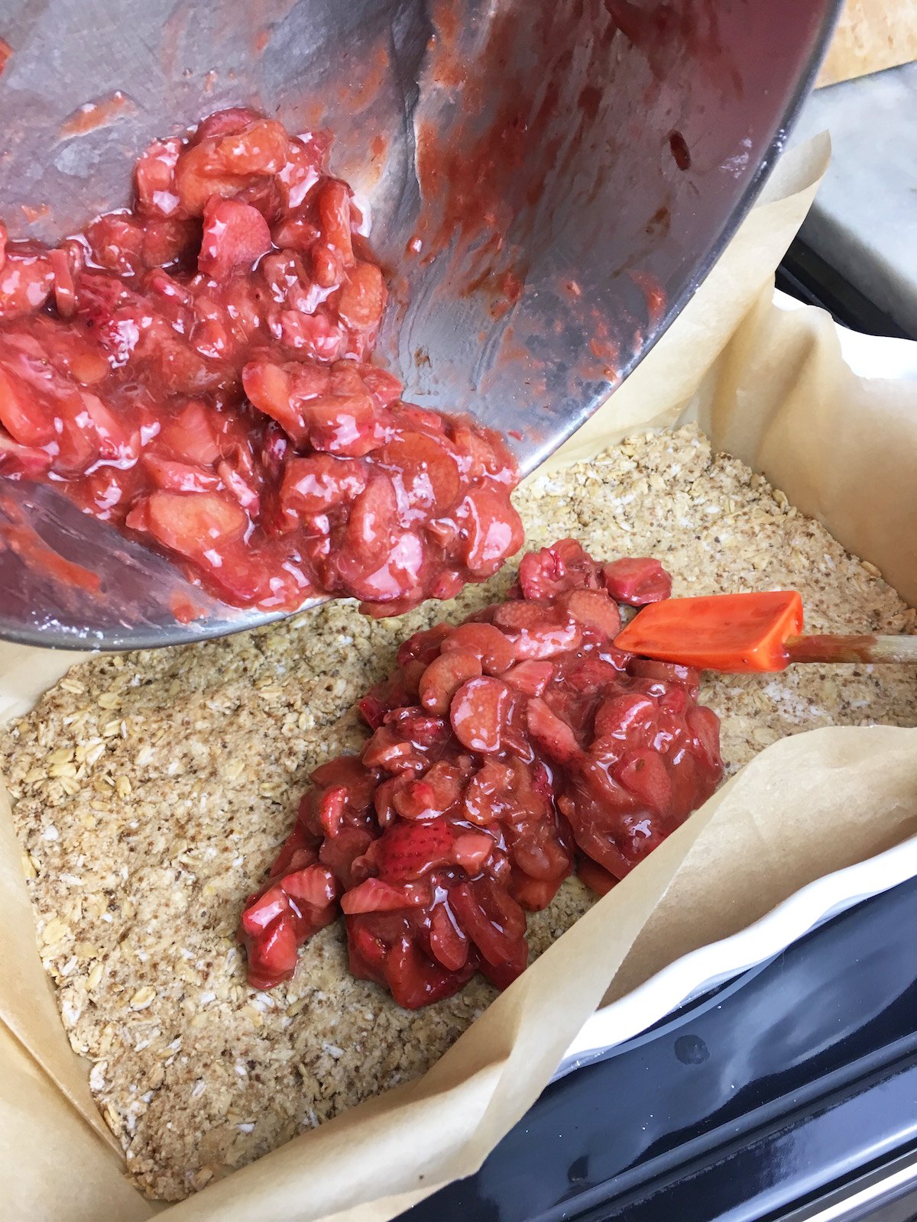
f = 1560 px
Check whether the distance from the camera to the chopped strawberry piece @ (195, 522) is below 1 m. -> Yes.
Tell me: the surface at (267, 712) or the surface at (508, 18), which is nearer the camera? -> surface at (508, 18)
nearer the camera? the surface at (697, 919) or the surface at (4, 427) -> surface at (4, 427)
